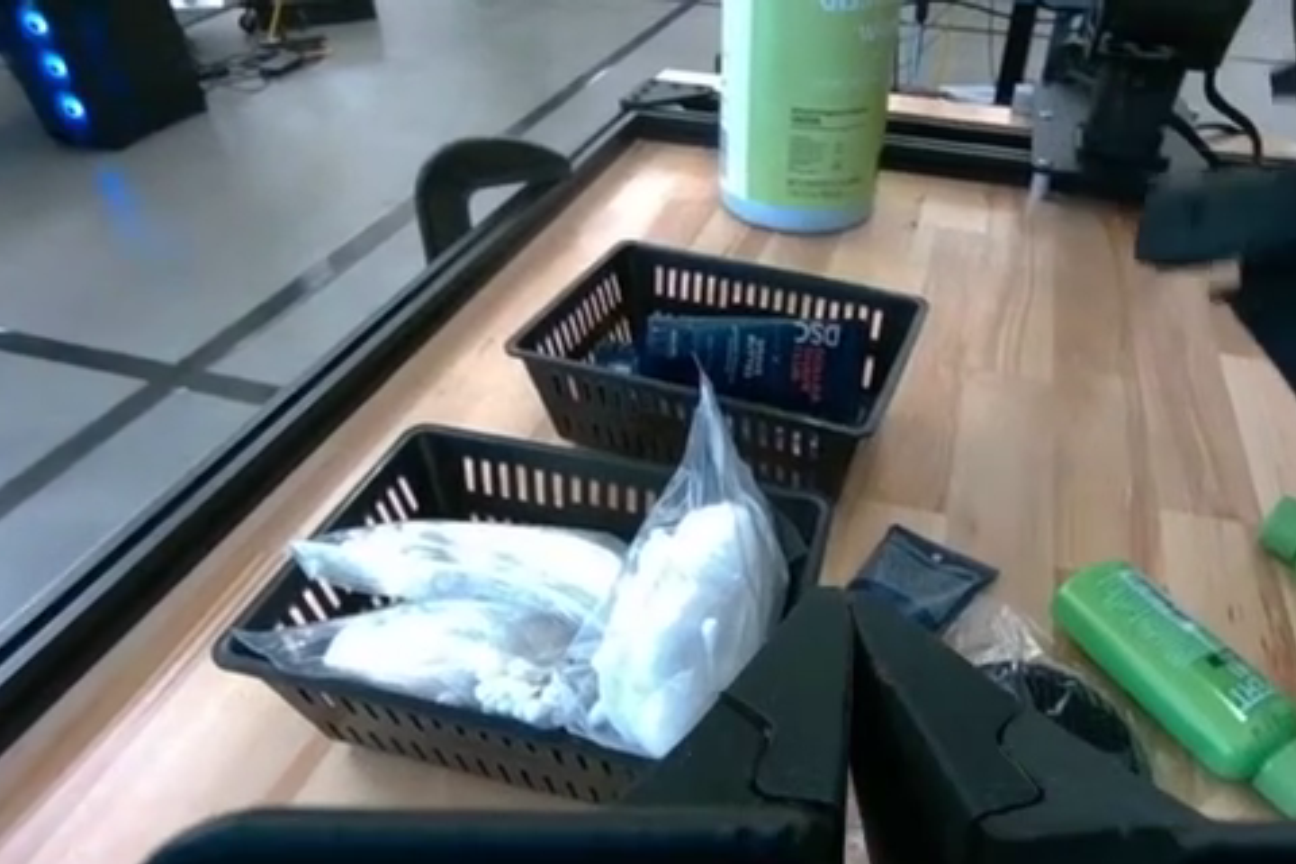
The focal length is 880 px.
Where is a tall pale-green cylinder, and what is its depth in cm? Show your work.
Location: (805, 49)
Opposite edges: (722, 116), (884, 116)
Apparent size = 884 - 722 = 162 px
Physical size ≈ 10.0 cm
Distance from the camera = focal length · physical size / apparent size = 880 · 10.0 / 162 = 54.3 cm
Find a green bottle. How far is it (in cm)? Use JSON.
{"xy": [1216, 703], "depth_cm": 26.6}
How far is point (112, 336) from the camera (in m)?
2.059
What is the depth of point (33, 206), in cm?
258.5
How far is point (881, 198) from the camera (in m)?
0.619
